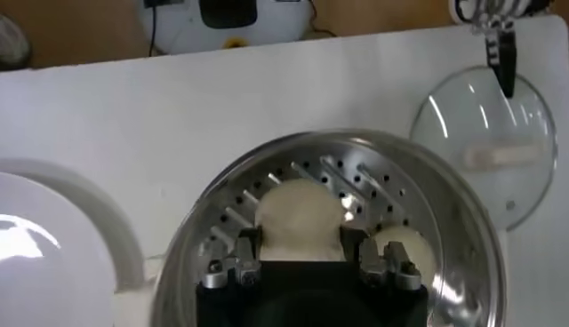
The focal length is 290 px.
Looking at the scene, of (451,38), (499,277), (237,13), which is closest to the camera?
(499,277)

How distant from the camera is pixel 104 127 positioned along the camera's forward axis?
391 millimetres

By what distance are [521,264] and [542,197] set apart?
4.98 inches

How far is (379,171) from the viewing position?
28.9cm

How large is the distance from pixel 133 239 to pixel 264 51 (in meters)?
0.326

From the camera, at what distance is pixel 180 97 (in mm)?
407

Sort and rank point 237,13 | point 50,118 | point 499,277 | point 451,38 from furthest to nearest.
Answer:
point 237,13, point 451,38, point 50,118, point 499,277

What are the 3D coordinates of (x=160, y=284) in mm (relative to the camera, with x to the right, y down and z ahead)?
(-94, 89, 214)

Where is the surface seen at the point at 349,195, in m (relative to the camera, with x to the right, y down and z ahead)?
(0.062, 0.030, 0.289)

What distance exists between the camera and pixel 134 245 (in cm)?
40.6

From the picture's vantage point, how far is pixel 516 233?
20.36 inches

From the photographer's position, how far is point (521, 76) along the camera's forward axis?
0.500 metres

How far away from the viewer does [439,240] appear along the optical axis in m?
0.306

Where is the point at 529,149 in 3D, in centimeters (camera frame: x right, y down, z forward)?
(35.4, -2.2, 42.2)

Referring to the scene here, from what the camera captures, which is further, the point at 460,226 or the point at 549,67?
the point at 549,67

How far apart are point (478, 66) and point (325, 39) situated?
0.878ft

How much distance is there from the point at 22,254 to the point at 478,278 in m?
0.539

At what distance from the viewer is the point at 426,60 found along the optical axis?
1.539ft

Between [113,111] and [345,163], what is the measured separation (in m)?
0.320

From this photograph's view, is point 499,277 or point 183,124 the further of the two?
point 183,124

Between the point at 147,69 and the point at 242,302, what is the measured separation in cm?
37.0

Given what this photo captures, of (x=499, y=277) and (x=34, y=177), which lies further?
(x=34, y=177)

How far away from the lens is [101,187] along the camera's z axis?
394 mm
